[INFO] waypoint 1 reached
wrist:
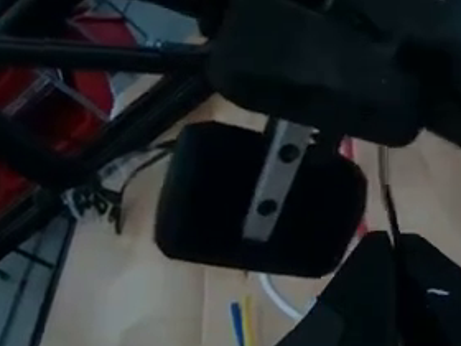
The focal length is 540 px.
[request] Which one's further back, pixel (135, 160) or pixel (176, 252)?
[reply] pixel (135, 160)
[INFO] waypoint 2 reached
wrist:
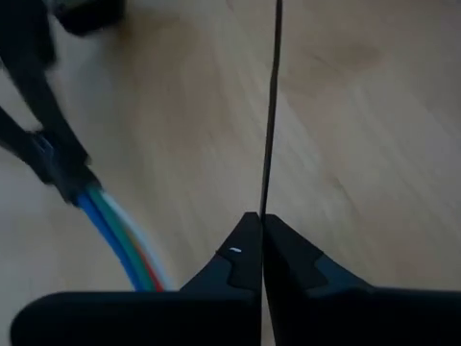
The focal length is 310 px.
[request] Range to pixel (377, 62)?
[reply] 136 millimeters
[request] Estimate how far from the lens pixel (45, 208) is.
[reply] 211 millimeters
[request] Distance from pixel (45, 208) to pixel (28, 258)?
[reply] 36 millimeters
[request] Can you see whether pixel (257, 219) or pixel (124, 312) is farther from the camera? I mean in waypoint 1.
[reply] pixel (124, 312)
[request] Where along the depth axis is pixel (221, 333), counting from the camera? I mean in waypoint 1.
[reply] 332 millimeters
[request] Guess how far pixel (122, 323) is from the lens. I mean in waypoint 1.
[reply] 423 millimeters
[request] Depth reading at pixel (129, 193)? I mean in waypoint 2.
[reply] 182 millimeters
